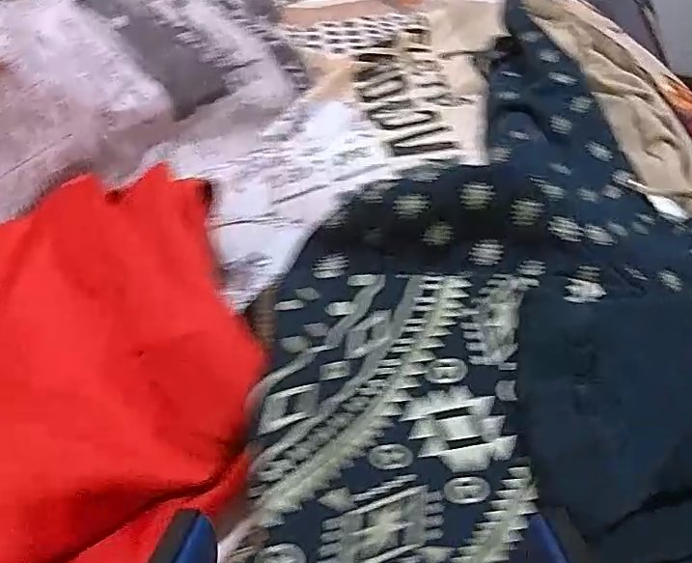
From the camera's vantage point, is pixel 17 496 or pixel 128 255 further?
pixel 128 255

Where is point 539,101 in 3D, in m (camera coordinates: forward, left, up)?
(0.325, -0.111, 0.108)

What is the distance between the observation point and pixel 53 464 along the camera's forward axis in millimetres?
206

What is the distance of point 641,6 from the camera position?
129.8 cm

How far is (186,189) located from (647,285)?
0.225 meters

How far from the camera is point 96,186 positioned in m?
0.312

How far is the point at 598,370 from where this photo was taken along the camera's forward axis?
0.224 meters

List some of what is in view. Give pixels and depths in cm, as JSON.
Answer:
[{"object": "red garment", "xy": [22, 405], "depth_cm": 23.0}, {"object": "newspaper-print bedsheet", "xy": [177, 56], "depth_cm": 42.9}]

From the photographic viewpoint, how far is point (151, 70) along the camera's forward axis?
414mm

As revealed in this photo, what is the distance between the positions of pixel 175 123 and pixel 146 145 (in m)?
0.027

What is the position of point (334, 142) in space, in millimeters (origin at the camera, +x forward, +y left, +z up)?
(361, 7, 86)

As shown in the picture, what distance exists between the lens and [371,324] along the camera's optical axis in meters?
0.252

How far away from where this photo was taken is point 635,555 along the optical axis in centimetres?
16.3

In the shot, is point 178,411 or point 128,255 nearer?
point 178,411

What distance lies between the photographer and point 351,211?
27.8cm

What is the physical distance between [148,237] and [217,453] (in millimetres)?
115

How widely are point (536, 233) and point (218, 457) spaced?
0.168m
